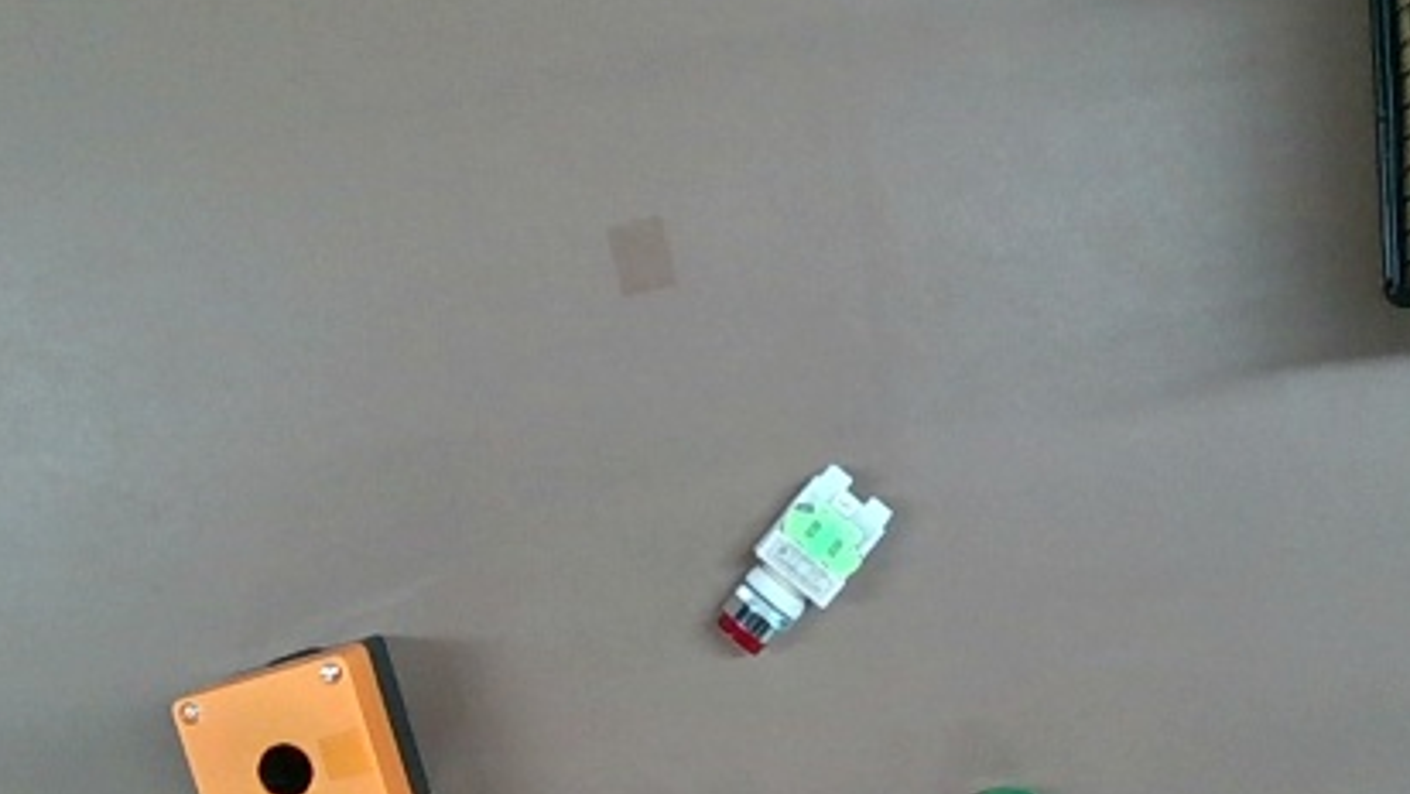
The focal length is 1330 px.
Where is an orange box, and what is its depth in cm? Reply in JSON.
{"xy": [299, 751], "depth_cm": 52.0}
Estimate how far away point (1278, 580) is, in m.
0.570
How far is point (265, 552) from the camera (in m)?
0.568
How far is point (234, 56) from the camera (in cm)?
54.9
